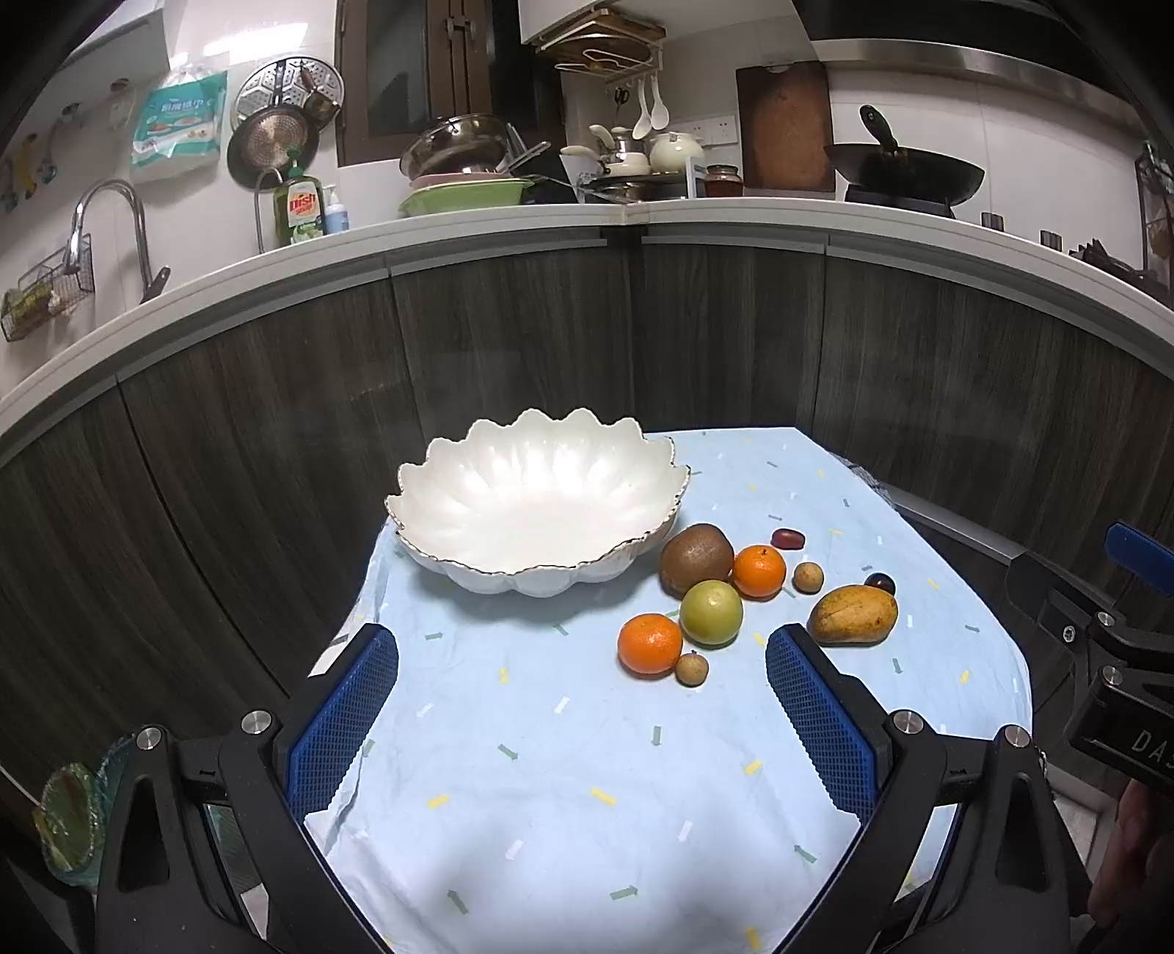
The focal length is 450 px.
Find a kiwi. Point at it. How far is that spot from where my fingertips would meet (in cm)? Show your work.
Where the fingertips would meet: at (581, 617), depth ≈ 13.1 cm
Kiwi: at (698, 555), depth ≈ 34.9 cm
Ahead = object depth - fingertip depth = 34.9 - 13.1 = 21.8 cm
Right of the fingertips ≈ 9.3 cm
Down from the fingertips ≈ 0.9 cm
Straight-line distance = sqrt(ahead^2 + right^2 + down^2) = sqrt(21.8^2 + 9.3^2 + 0.9^2) = 23.7 cm
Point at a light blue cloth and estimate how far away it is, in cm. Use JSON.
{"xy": [723, 829], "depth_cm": 19.6}
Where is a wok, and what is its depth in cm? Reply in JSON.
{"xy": [850, 160], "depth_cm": 52.5}
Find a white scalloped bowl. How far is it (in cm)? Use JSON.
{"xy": [540, 505], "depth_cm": 49.4}
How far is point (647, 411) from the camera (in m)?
0.899
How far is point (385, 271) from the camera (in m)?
0.506
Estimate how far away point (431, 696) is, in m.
0.292
